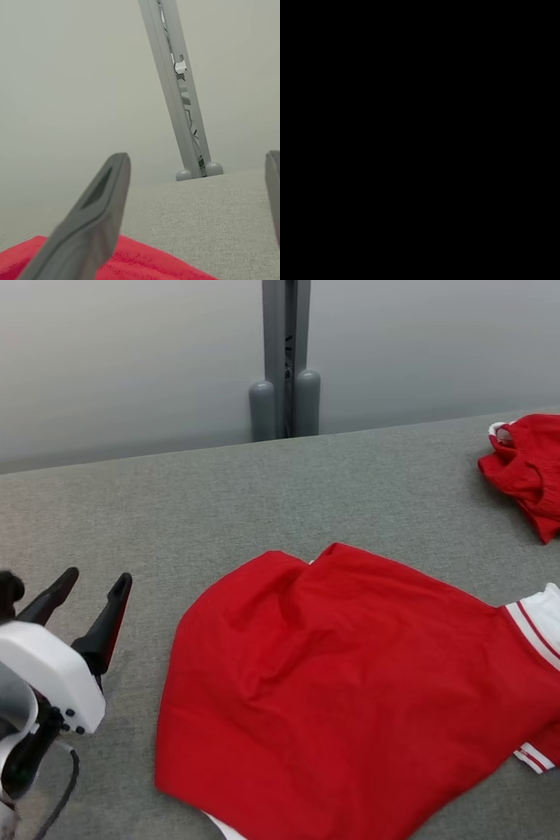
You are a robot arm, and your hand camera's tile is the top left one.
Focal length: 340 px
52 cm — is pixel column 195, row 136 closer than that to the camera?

No

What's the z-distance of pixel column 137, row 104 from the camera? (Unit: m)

The depth is 0.748 m.

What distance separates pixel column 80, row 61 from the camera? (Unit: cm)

The depth is 73.5 cm.

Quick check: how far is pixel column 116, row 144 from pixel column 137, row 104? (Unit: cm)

Around 10.9 cm.

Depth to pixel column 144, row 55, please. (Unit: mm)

Roughly 702 mm.

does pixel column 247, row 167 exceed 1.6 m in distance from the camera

No

